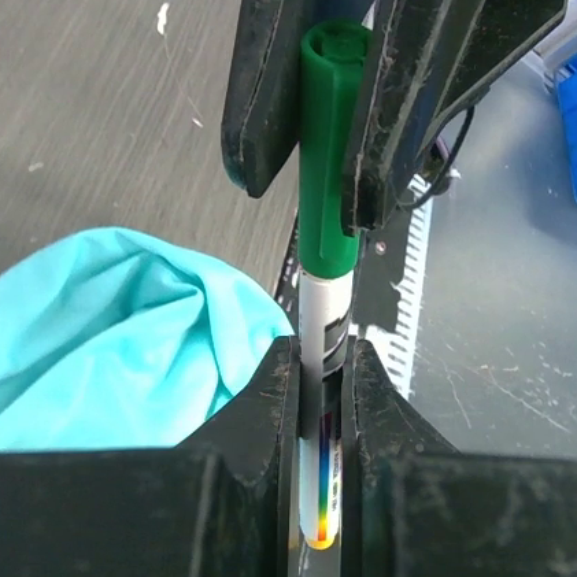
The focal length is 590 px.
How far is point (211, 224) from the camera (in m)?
0.419
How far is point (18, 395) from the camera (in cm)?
30.3
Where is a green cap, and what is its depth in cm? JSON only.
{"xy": [335, 44], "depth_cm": 8.1}
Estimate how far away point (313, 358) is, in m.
0.117
